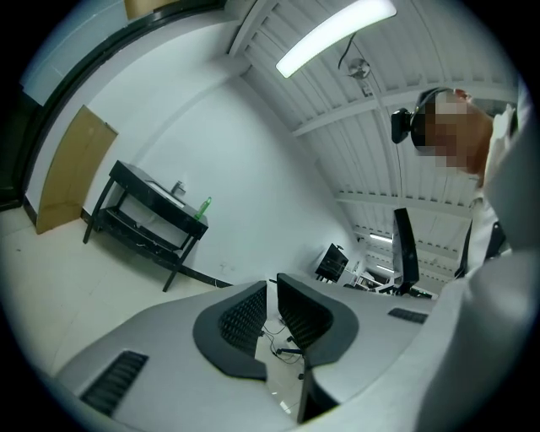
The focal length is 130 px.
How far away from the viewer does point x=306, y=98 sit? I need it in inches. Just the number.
54.4
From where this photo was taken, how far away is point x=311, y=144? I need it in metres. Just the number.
2.131
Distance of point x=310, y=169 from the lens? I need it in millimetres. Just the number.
2254
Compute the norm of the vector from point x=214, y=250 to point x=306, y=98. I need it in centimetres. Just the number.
246.9
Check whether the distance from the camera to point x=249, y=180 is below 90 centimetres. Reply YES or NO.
NO.
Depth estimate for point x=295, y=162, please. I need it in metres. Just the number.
2.062
